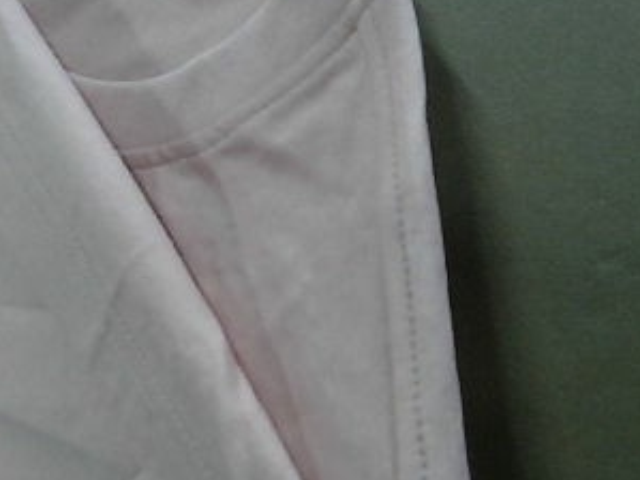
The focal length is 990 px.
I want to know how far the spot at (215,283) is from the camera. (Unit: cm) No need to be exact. 22
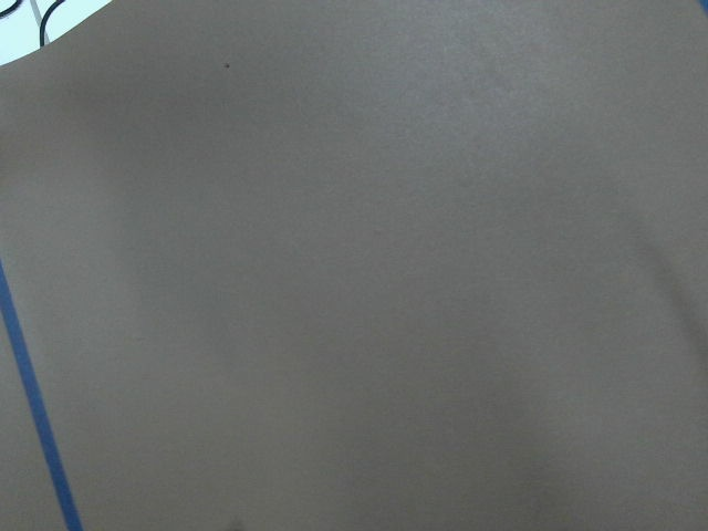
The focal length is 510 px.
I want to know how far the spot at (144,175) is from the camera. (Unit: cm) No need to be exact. 29
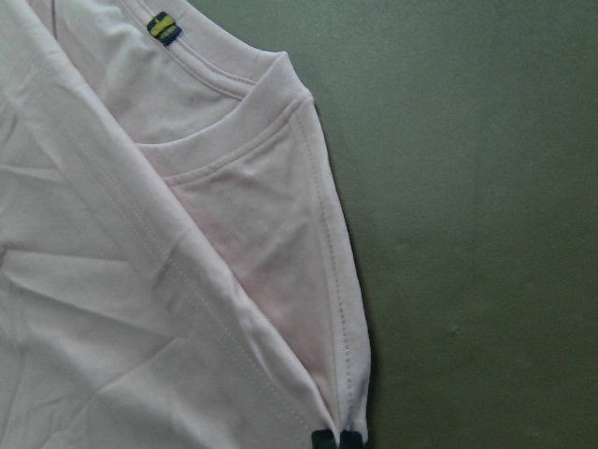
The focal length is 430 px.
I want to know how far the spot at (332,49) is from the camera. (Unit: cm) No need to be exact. 18
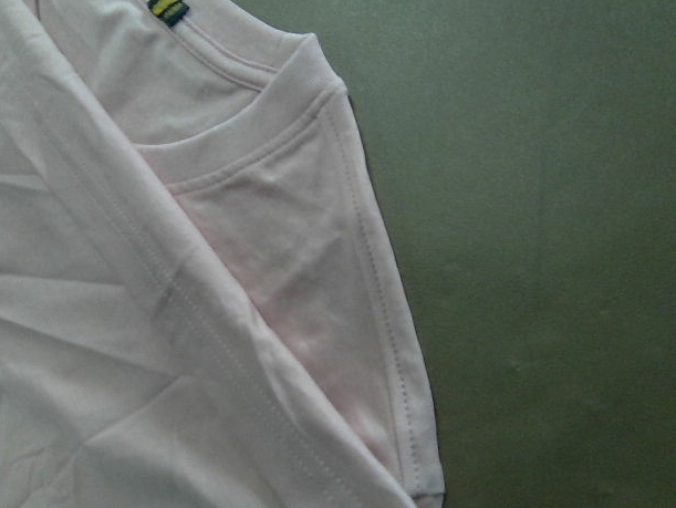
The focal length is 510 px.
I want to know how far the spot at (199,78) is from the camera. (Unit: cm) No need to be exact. 19
